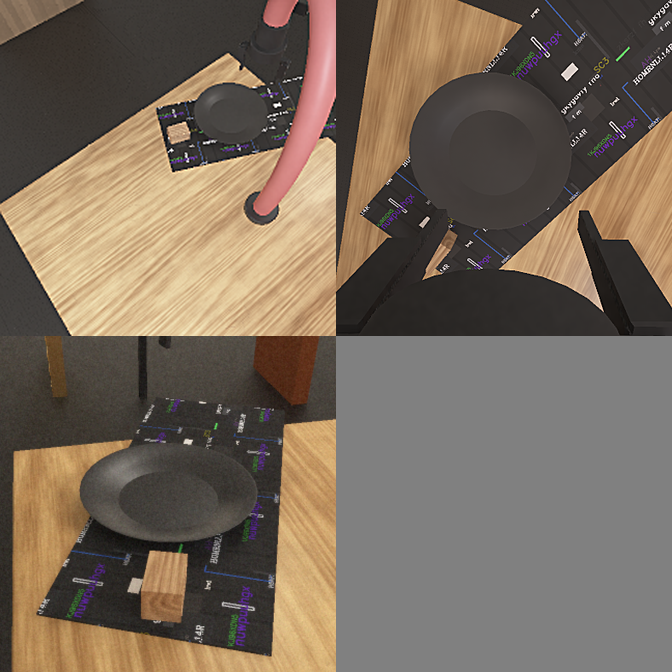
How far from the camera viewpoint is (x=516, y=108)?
1.061ft

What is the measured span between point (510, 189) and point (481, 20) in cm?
23.8

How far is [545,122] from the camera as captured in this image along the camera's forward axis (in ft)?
1.047

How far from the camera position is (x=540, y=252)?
1.313ft

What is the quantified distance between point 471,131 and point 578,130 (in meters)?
0.155

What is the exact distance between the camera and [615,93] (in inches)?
12.26

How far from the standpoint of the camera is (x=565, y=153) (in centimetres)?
32.2

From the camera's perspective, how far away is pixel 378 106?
0.352 metres

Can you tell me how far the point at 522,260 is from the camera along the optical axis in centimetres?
40.8

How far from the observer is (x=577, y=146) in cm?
33.8

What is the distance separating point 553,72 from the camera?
31.2 cm

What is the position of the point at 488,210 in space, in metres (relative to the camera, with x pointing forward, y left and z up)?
(0.368, 0.023, -0.065)

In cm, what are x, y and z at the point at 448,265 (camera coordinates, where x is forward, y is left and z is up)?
(41.9, 9.4, -16.7)

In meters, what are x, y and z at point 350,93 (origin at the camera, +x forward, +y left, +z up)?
(1.310, 0.797, 0.389)
